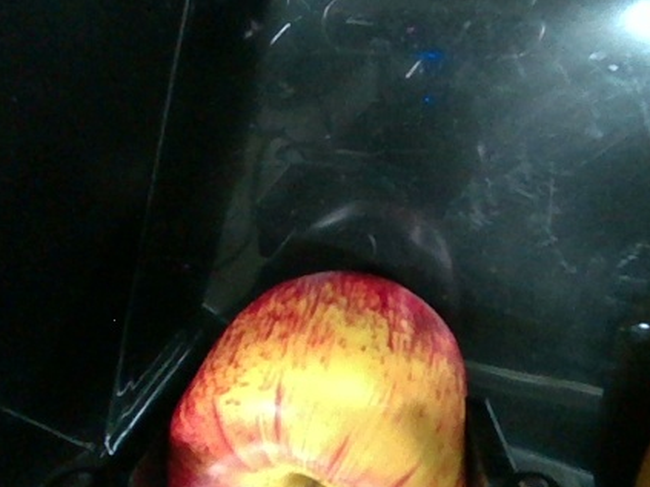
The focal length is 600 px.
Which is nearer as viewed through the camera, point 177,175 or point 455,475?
point 455,475

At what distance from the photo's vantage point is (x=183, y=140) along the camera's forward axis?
173 mm

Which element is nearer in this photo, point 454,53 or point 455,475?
point 455,475

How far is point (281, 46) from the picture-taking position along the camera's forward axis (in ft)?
0.521

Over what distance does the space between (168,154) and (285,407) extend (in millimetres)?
88

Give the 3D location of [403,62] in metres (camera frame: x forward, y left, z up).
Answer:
(0.154, -0.021, 0.048)

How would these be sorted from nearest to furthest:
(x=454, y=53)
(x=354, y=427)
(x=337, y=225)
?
(x=354, y=427)
(x=454, y=53)
(x=337, y=225)

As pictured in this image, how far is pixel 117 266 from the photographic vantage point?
177 millimetres

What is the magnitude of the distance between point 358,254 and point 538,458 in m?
0.088

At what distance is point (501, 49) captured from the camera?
148mm

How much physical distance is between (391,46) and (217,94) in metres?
0.050

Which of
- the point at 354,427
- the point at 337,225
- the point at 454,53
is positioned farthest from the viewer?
the point at 337,225

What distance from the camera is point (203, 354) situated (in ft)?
0.645

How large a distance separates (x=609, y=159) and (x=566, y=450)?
93 millimetres

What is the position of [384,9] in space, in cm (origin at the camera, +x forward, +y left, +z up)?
(15.0, -1.5, 6.0)

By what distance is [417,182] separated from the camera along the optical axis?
0.539 feet

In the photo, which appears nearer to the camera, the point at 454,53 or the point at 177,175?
the point at 454,53

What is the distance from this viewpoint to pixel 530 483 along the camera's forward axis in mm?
112

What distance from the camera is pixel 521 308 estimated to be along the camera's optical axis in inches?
6.73

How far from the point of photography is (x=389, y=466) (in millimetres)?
120

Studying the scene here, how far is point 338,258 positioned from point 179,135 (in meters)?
0.058

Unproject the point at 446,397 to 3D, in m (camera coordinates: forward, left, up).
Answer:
(0.133, -0.027, -0.034)
